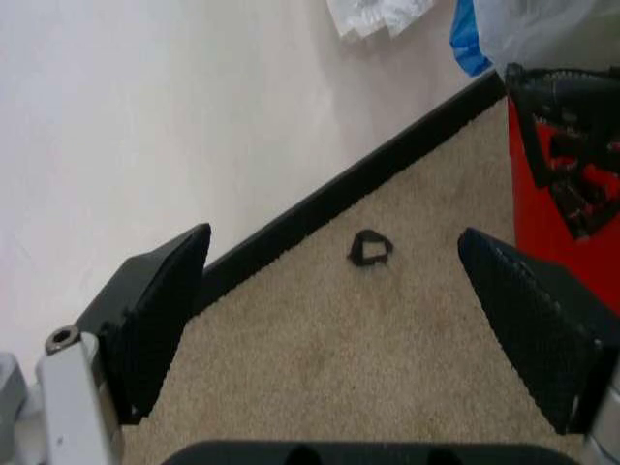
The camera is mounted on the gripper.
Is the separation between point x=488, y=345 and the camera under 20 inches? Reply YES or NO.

YES.

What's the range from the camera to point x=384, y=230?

Roughly 19.0 inches.

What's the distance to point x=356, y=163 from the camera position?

Roughly 20.7 inches.

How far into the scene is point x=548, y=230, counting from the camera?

Roughly 11.3 inches.

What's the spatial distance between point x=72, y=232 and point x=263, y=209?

Roughly 9.9 inches.

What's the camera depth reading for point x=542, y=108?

Roughly 9.0 inches.

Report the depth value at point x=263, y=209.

Roughly 19.3 inches.

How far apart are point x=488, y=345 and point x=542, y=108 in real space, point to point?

Roughly 7.5 inches.

